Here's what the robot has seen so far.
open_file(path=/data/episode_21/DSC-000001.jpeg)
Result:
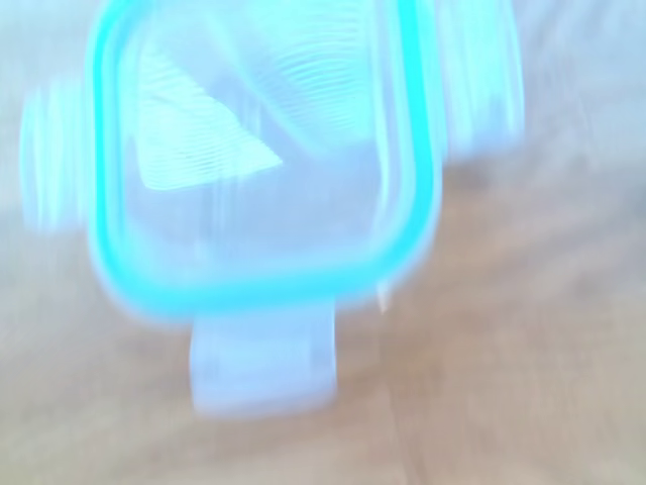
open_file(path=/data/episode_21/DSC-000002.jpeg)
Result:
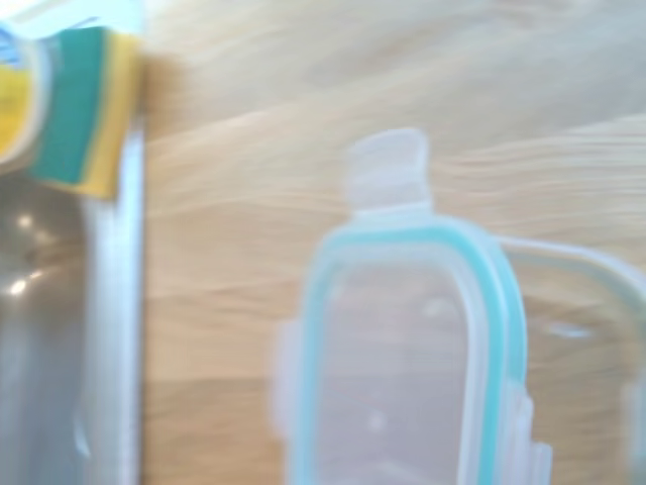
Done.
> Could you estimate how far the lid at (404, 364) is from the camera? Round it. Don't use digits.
Twenty-nine centimetres
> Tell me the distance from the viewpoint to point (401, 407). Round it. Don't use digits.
Twenty-nine centimetres
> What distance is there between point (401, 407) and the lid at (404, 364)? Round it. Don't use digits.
Two centimetres
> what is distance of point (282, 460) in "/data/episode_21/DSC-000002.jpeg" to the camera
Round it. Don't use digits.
Thirty-two centimetres
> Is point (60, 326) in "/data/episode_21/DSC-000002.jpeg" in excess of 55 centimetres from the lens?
No
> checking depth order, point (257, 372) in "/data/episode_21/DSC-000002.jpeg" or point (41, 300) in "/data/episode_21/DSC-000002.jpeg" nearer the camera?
Point (257, 372) in "/data/episode_21/DSC-000002.jpeg"
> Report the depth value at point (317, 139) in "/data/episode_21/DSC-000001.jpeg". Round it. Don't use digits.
Twenty-seven centimetres
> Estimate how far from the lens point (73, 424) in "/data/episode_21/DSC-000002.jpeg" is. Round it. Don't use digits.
Thirty-nine centimetres
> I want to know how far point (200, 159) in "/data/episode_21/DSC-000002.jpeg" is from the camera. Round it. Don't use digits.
Thirty-eight centimetres
